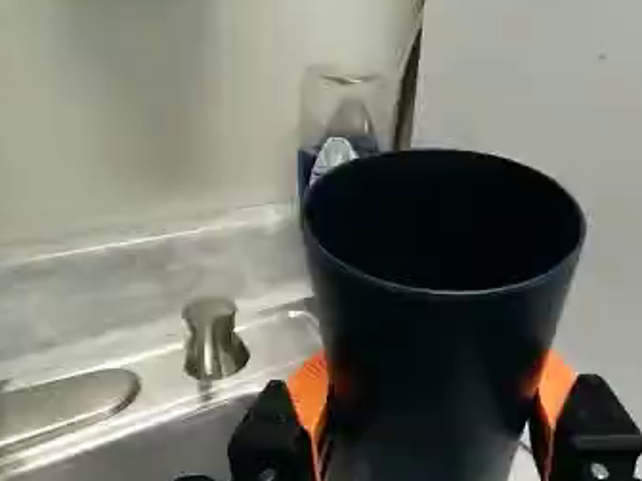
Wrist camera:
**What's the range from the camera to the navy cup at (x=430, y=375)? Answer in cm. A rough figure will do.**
About 11 centimeters.

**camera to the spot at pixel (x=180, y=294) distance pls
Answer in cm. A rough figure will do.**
About 49 centimeters.

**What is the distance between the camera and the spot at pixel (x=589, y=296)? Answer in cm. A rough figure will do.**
About 29 centimeters.

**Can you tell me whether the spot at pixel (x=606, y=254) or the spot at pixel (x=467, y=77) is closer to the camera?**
The spot at pixel (x=606, y=254).

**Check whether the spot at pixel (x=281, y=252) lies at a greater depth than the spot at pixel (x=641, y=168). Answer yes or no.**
Yes.

